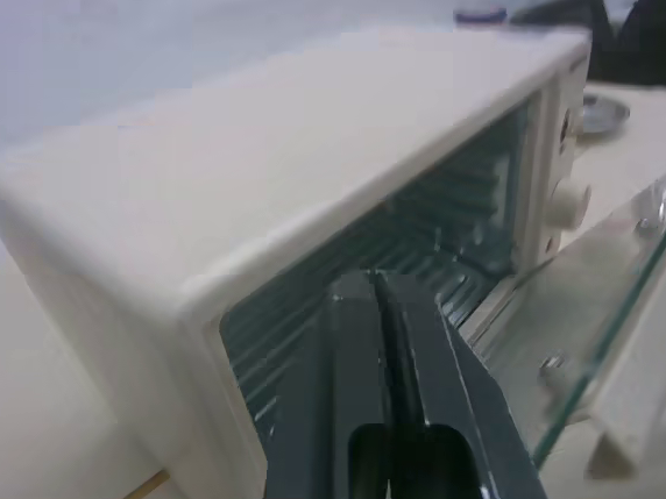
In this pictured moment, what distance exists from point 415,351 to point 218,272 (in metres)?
0.070

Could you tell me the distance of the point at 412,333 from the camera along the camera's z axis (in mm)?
69

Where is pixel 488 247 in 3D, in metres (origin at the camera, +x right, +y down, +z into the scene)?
(0.120, -0.002, 0.351)

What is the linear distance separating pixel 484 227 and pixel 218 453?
26.0 cm

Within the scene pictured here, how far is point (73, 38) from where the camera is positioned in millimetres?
472

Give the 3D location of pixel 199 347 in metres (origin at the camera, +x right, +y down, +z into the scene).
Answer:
(-0.036, 0.026, 0.123)

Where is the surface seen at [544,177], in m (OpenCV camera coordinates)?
(0.136, -0.047, 0.293)

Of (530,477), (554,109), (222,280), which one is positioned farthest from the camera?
(554,109)

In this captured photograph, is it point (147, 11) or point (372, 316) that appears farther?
point (147, 11)

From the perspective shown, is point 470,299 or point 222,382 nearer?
point 222,382

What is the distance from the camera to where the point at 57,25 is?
1.515 ft

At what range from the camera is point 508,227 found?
0.330m

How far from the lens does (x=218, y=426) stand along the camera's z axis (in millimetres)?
143

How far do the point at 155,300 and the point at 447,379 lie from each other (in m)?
0.084

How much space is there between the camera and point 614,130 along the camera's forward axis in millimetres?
594

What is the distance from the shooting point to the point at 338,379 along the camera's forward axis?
6.1cm

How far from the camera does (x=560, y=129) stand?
0.278 metres

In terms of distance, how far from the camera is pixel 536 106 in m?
0.268

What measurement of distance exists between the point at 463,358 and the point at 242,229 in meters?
0.089

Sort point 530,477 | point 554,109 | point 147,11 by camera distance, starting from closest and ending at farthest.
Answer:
point 530,477 < point 554,109 < point 147,11

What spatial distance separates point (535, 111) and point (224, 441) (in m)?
0.246

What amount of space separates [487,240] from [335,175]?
220 millimetres

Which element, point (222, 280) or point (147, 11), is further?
point (147, 11)
